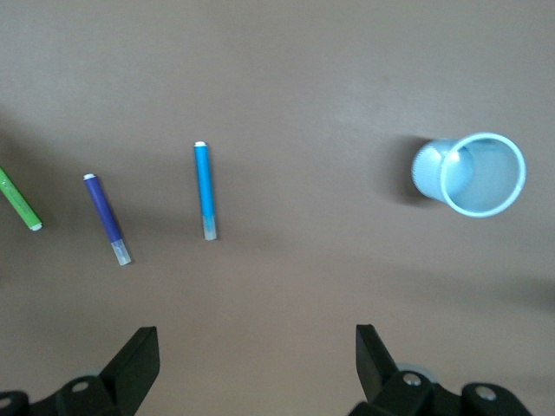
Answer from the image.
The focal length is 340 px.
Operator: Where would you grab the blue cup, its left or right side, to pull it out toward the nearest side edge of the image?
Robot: Right
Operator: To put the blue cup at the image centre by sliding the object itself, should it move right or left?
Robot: Left
